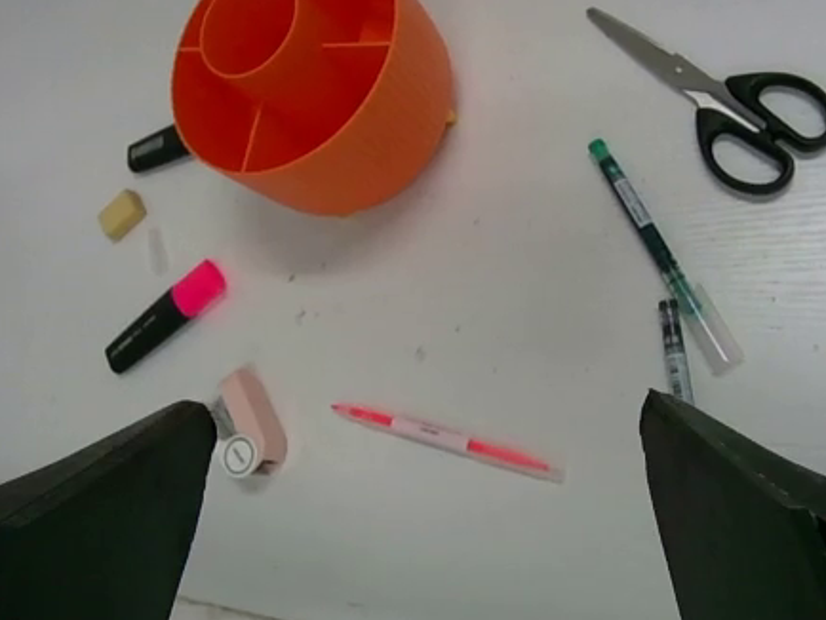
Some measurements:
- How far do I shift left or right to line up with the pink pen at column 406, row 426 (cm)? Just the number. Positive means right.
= -1.9
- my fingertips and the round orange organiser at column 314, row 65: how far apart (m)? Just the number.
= 0.284
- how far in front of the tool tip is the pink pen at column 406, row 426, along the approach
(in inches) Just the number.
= 5.7
